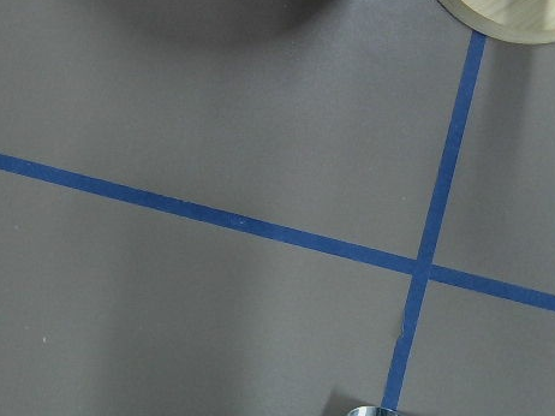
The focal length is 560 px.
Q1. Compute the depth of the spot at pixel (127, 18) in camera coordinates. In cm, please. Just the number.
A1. 35.8

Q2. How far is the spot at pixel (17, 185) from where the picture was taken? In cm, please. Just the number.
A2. 35.6

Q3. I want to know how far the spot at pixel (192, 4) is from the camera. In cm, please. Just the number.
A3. 35.8

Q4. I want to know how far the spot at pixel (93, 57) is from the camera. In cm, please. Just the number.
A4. 35.8

